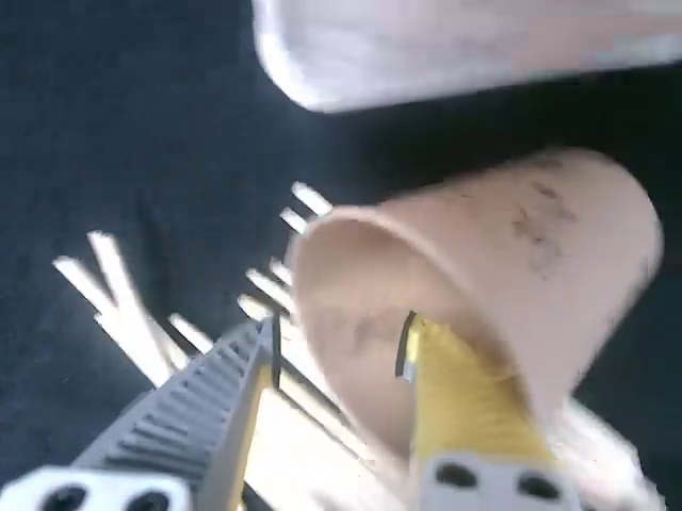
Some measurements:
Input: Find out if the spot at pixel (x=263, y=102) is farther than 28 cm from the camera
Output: No.
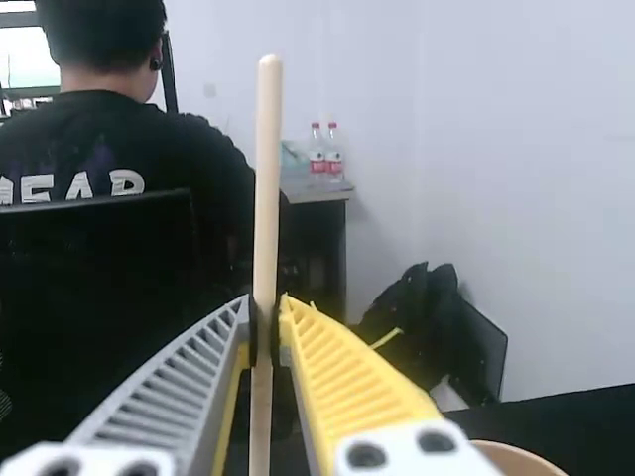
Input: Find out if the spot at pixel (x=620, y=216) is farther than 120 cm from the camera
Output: No.
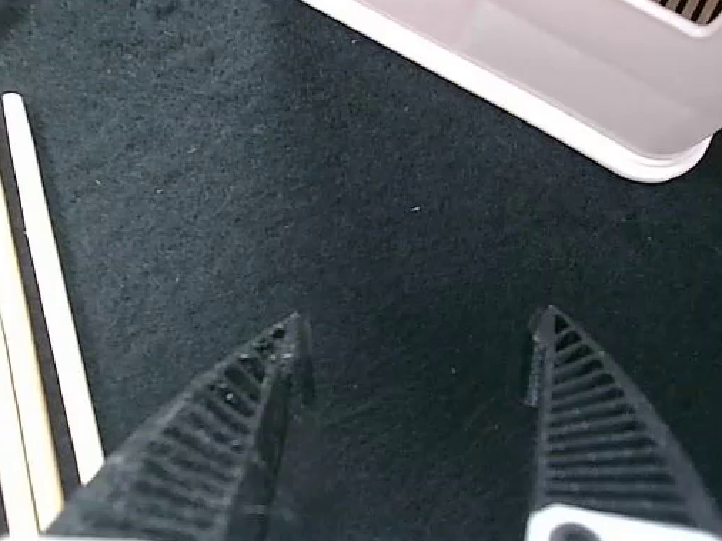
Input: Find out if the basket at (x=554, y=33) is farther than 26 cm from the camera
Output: No.
